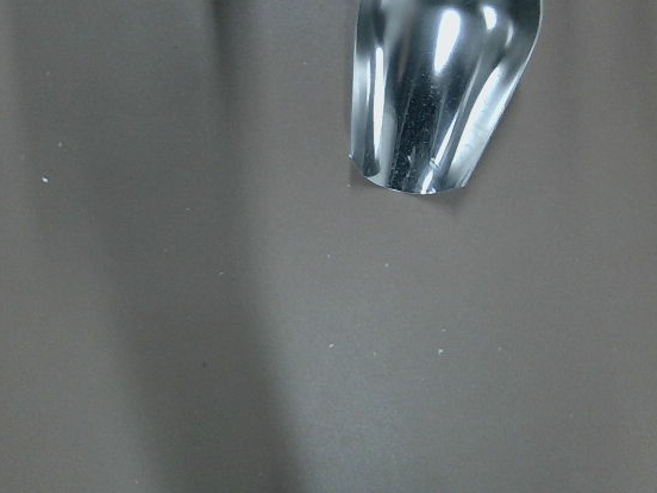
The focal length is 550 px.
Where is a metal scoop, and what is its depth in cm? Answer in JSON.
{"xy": [451, 7], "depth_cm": 29.9}
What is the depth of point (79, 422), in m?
0.341
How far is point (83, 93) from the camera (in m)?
0.329
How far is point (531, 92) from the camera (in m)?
0.331
